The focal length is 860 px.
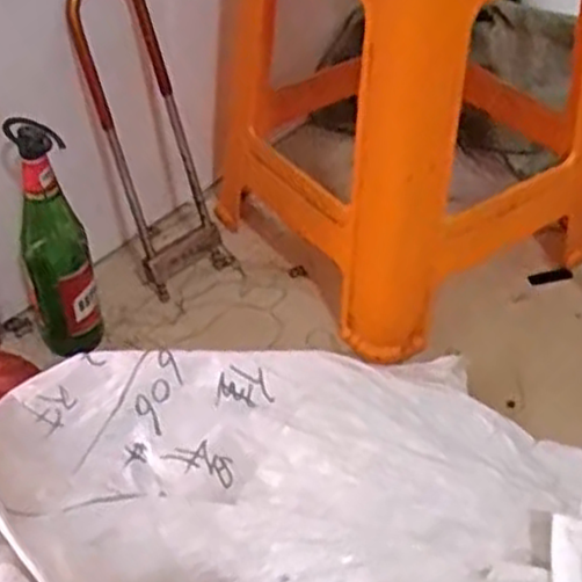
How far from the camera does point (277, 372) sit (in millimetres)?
808

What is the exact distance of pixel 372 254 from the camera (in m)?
0.938

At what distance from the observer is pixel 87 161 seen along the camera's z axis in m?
1.071

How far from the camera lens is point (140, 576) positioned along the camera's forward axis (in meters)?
0.667

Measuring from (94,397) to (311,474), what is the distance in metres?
0.213

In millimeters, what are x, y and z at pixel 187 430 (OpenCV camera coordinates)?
(-96, 129, 795)

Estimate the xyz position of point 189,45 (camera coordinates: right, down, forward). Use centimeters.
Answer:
(-14.0, -33.9, 118.0)

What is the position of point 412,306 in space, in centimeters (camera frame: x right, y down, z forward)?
(13.5, 1.7, 98.3)

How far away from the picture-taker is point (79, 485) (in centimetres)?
71.9

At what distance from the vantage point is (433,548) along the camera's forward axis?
712 mm

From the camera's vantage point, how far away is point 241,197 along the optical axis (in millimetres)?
1166

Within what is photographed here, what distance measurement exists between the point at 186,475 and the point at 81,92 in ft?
1.648

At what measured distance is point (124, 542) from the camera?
26.89 inches

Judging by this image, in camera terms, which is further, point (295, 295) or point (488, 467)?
point (295, 295)

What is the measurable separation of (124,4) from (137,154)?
0.708 ft

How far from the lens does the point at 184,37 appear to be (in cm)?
116.4

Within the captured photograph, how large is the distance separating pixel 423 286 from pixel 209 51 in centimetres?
48.2

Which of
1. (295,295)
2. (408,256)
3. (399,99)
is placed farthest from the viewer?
(295,295)

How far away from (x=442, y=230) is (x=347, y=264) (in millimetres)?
108

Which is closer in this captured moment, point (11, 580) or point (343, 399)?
point (11, 580)

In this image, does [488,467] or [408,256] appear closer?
[488,467]

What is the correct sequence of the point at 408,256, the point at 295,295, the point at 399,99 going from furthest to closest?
the point at 295,295
the point at 408,256
the point at 399,99

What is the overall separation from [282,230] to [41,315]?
323 mm
